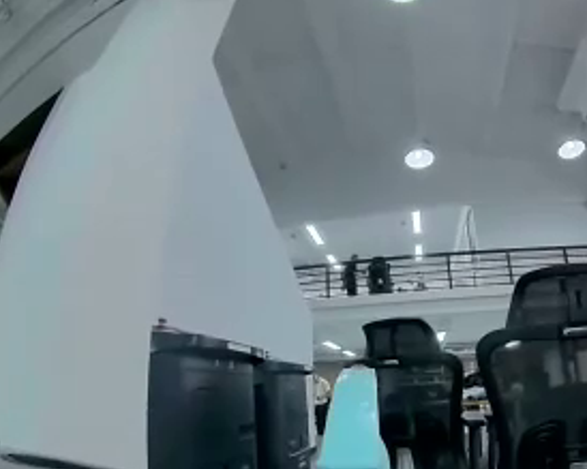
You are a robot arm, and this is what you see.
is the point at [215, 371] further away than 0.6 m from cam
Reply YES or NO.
YES
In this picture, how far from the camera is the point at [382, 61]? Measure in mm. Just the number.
4614
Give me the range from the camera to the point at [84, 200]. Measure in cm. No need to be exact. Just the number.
63
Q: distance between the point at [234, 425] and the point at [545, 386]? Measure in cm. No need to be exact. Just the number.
104
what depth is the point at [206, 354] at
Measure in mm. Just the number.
1055
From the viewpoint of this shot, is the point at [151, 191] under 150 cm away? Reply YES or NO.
YES
